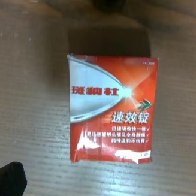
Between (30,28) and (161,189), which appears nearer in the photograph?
(30,28)

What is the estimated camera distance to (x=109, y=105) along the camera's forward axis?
14.9 cm

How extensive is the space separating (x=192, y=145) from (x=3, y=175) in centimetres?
17.8

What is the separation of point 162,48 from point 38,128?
0.14 meters

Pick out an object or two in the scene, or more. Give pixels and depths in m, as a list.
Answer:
- red packet (113, 108): 0.149 m

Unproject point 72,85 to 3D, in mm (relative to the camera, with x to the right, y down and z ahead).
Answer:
(-19, -9, 150)

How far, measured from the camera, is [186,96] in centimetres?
18.5

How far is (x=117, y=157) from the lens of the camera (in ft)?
0.51

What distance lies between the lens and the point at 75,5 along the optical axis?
0.17 m

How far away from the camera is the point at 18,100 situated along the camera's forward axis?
185 millimetres

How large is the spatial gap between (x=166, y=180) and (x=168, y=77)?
10.9 centimetres

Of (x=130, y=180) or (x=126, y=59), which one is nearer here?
(x=126, y=59)

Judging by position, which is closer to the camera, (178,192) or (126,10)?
(126,10)

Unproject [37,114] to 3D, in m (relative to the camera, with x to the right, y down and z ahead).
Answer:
(-0.057, 0.015, 0.188)

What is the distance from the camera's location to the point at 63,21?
0.567 feet

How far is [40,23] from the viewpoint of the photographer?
173 millimetres

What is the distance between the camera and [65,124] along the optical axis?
19.0 cm
